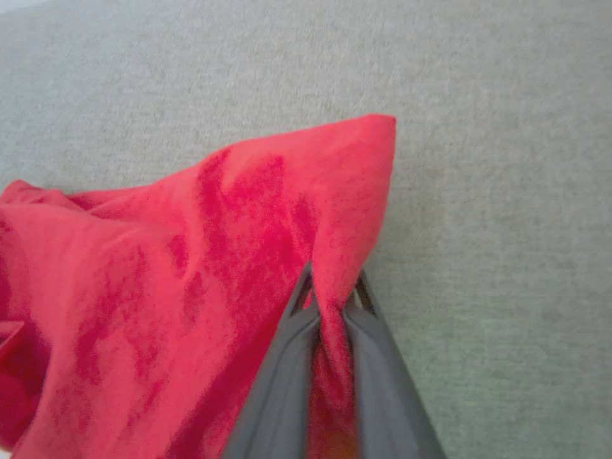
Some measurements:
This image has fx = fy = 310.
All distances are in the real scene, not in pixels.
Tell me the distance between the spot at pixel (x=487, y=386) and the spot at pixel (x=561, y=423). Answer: Roughly 2.9 centimetres.
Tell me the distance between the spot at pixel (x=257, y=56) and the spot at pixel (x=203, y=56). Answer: Roughly 4.1 centimetres.
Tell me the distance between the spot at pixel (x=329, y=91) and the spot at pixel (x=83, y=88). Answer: Roughly 18.3 centimetres.
